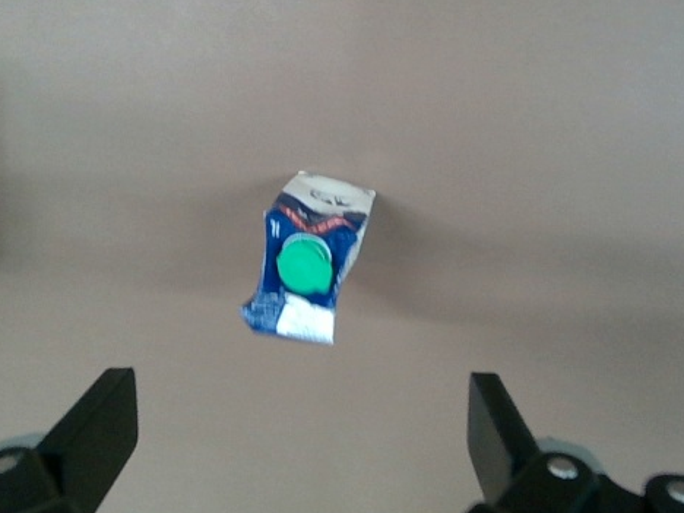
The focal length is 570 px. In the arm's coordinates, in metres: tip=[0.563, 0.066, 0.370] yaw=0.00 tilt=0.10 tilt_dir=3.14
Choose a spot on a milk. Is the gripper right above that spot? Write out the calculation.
Milk: pixel (307, 260)
Going straight down, the gripper lands at: (360, 230)
Error right in the image ≈ -0.028 m
Error up in the image ≈ -0.007 m
Image right, in the arm's axes = (cos(yaw), sin(yaw)) = (cos(0.00), sin(0.00)) = (1.000, 0.000)
Image up, in the arm's axes = (-sin(yaw), cos(yaw)) = (0.000, 1.000)
Move = error right * image right + error up * image up = -0.028 * (1.000, 0.000) + (-0.007) * (0.000, 1.000) = (-0.028, -0.007) m
Target = tip + move = (0.563, 0.066) + (-0.028, -0.007) = (0.535, 0.059) m
Length of the move = sqrt((-0.028)^2 + (-0.007)^2) = 0.029 m
Lined up (within 0.02 m)? 0.029 >= 0.02, so no
